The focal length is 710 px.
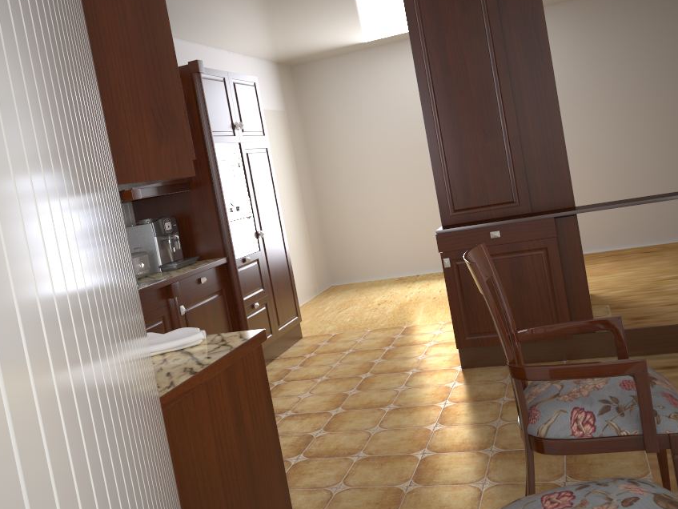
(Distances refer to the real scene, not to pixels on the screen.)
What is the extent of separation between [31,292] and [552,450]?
1521 mm

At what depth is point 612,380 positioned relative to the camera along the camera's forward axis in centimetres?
170

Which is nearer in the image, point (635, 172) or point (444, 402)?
point (444, 402)

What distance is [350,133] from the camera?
7.57 metres

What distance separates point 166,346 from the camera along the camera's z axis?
1.86 metres

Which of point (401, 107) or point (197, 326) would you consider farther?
point (401, 107)

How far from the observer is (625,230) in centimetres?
689

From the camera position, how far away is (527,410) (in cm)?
171

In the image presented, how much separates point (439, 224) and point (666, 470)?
5.59 m

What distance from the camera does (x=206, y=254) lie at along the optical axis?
14.6 ft

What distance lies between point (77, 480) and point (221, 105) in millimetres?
4453

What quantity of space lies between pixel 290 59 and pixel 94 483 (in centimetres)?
709

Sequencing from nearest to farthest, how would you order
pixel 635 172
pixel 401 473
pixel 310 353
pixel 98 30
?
pixel 98 30, pixel 401 473, pixel 310 353, pixel 635 172

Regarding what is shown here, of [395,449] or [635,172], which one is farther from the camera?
[635,172]

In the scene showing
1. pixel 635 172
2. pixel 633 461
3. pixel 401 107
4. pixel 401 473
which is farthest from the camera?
pixel 401 107

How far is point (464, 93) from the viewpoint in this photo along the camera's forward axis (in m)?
3.86

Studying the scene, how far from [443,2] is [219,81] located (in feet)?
5.38

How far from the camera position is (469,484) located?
2.63 meters

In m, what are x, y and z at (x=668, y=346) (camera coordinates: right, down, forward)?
(1.69, 0.47, 3.66)

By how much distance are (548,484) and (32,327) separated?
8.11 ft

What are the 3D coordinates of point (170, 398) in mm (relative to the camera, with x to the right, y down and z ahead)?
(-352, 299, 1498)

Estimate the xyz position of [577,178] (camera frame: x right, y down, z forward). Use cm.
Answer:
(235, -75, 695)

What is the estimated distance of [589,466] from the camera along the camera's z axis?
260cm
